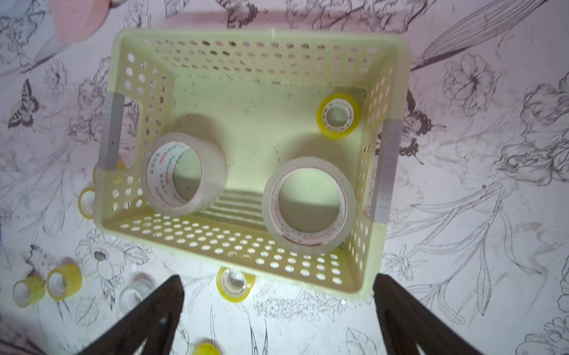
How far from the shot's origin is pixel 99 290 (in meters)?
0.32

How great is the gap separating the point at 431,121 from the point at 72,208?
21.36 inches

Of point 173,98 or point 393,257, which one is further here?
point 173,98

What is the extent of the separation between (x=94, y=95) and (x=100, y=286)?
29.0 centimetres

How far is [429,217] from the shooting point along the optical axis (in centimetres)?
23.1

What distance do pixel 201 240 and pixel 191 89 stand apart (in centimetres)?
19.7

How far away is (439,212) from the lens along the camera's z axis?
0.23 meters

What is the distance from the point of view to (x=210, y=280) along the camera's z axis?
28.6 centimetres

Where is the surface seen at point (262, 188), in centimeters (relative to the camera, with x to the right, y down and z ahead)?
(-2.3, 1.7, 26.7)

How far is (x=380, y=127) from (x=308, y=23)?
168 millimetres

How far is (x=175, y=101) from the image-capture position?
29.1 cm

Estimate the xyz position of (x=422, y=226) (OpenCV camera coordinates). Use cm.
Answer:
(16.7, 5.7, 23.2)

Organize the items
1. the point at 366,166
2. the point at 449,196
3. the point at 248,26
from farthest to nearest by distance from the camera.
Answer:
1. the point at 248,26
2. the point at 449,196
3. the point at 366,166

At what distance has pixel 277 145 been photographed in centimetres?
26.3

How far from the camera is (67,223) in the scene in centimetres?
33.6

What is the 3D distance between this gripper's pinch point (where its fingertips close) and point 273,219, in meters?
0.12

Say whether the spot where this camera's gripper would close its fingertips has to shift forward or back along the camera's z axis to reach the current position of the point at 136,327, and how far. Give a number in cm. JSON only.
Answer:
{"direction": "back", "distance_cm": 2.8}

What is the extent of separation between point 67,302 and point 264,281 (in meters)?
0.35

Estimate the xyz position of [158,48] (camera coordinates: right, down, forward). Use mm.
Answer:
(-140, -137, 231)

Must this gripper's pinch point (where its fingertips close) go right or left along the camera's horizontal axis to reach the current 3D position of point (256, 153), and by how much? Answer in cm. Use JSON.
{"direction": "left", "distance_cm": 3.1}

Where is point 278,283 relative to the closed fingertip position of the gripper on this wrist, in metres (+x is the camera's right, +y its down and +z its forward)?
(-0.001, 0.085, 0.172)

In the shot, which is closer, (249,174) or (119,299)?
(249,174)

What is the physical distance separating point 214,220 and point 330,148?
18.3cm

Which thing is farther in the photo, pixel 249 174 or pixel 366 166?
pixel 249 174

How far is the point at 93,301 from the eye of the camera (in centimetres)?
32.6

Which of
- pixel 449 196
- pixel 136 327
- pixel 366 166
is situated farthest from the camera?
pixel 449 196

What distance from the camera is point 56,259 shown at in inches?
13.41
